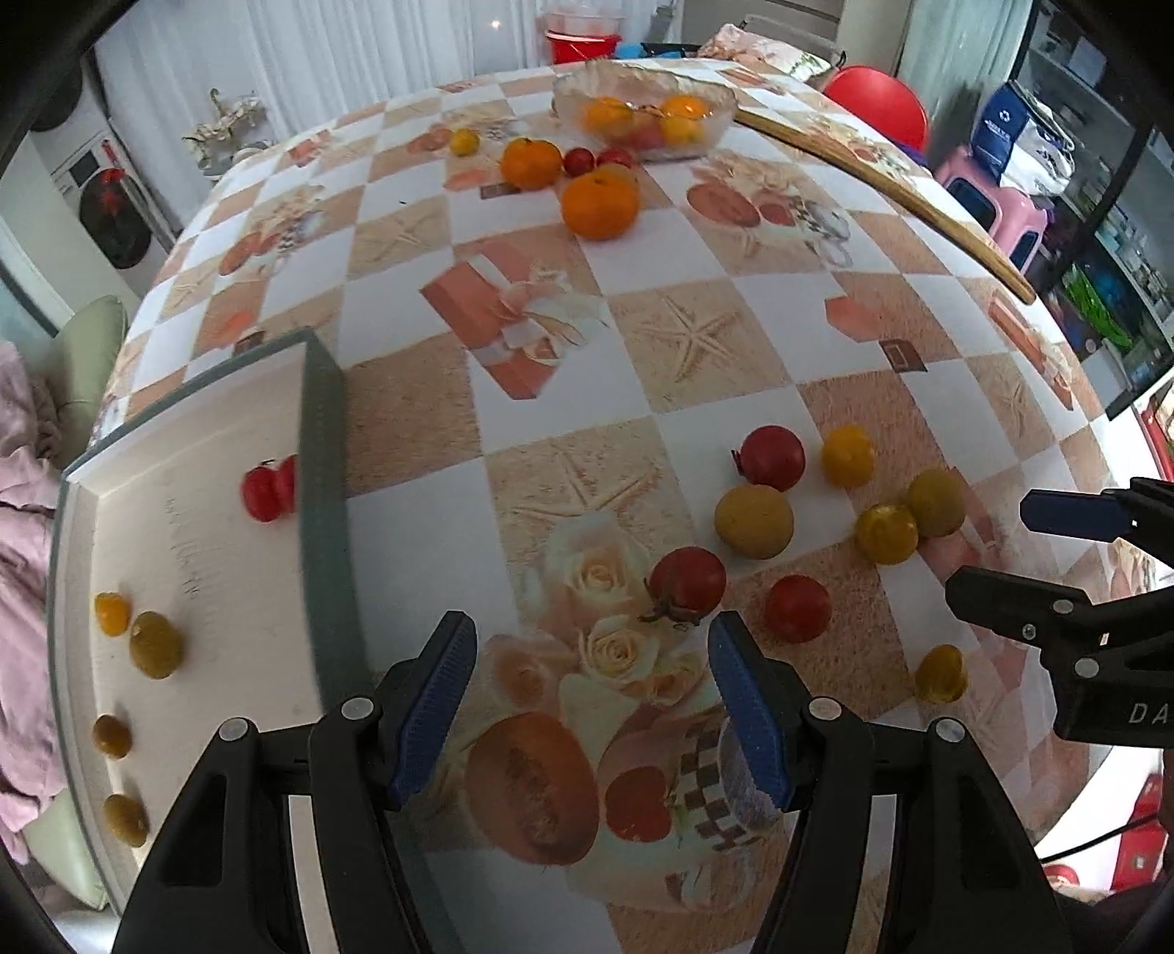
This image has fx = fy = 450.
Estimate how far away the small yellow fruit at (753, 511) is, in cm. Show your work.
Real span ≈ 2.3 cm
Opposite edges: (753, 485), (753, 558)
Apparent span = 558 - 485 = 73 px
Depth = focal length × real span / apparent span = 450 × 2.3 / 73 = 14.2 cm
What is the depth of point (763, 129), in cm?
26.5
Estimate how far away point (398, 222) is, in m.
0.220
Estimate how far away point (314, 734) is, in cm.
6.2
